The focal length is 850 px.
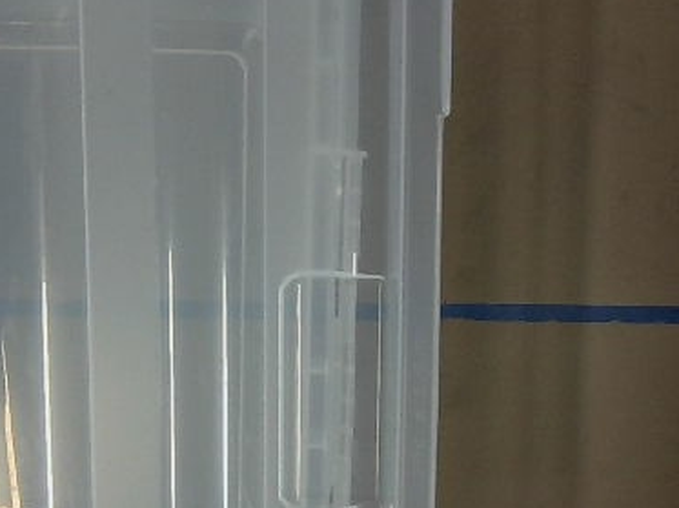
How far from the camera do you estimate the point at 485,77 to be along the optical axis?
471 mm

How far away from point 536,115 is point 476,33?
5.5 cm

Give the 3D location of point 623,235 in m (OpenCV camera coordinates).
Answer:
(0.158, -0.010, 0.479)

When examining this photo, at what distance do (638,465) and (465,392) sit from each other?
0.361ft

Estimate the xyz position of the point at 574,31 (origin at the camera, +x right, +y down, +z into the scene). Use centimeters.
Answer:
(12.7, -12.0, 47.1)

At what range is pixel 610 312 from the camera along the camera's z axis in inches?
18.94

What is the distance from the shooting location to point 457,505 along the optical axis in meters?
0.48

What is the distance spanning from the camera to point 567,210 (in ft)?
1.56

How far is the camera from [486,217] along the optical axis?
0.47 metres

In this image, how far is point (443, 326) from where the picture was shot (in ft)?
1.57

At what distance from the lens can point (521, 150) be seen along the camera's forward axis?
1.555ft

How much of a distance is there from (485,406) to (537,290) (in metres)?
0.07

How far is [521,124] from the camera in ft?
1.55

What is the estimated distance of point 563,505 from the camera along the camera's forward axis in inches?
19.15

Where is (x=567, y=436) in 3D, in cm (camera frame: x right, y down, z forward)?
(13.1, 10.5, 48.4)
